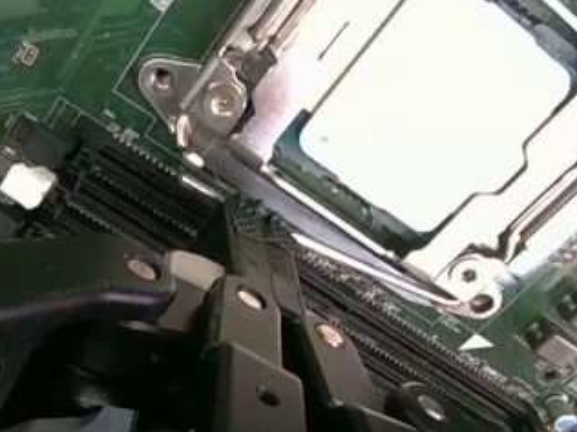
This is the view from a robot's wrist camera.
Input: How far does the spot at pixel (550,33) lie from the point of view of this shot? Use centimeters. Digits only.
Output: 15
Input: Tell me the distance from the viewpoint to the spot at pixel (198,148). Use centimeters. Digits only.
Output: 16
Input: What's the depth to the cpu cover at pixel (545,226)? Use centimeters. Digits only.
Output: 17
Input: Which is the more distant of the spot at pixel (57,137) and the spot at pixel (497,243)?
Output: spot at pixel (497,243)
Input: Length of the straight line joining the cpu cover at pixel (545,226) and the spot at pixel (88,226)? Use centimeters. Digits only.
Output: 10
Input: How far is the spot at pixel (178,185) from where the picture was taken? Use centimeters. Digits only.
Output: 16
